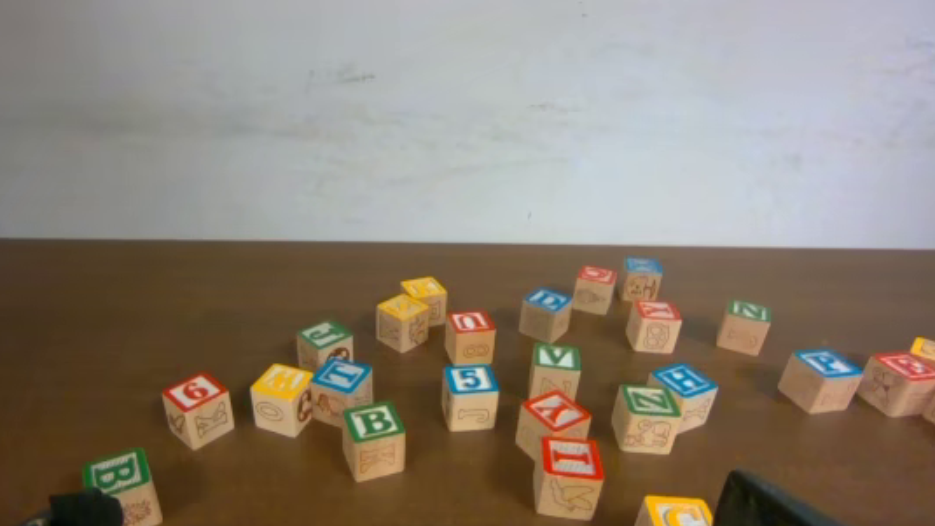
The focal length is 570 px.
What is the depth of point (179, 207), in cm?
61.8
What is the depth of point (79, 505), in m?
0.08
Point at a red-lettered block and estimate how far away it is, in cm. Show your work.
Position in the image: (899, 385)
Opposite edges: (882, 409), (913, 357)
Size in pixels = sqrt((913 - 882)^2 + (409 - 357)^2) = 61 px
True size: about 4.2 cm
Depth = focal length * true size / size in pixels = 570 * 4.2 / 61 = 39.2 cm
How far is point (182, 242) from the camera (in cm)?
62.9
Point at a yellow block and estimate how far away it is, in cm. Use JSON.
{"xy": [682, 514], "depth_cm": 27.2}
